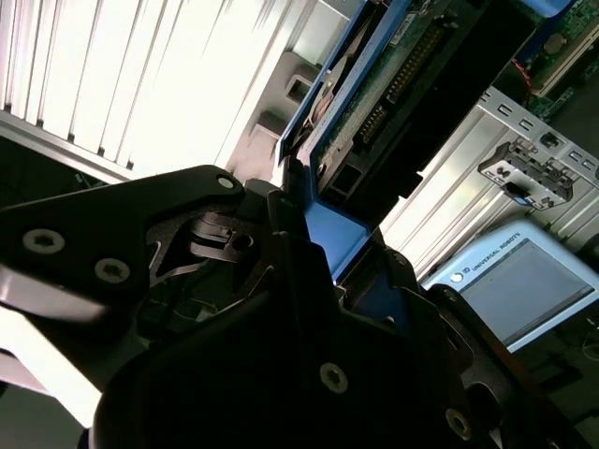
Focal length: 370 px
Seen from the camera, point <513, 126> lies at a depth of 11 in.
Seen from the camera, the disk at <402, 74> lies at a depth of 5 in.
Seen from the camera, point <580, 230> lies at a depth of 21 in.
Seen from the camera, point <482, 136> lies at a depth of 18 in.
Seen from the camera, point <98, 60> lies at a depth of 17 in.
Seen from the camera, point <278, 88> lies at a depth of 17 in.
